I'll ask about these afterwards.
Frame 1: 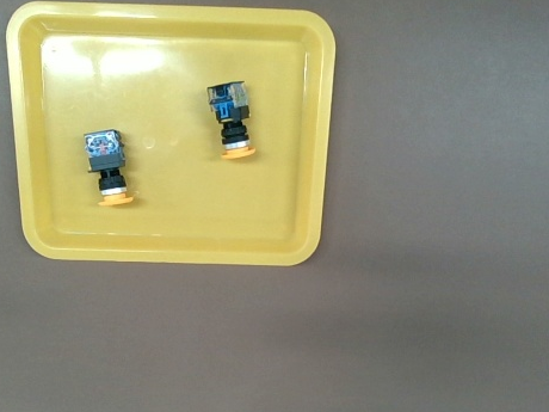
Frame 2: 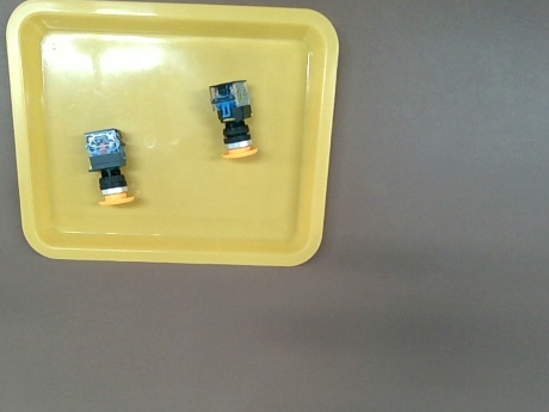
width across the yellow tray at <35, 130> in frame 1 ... 33.6 cm
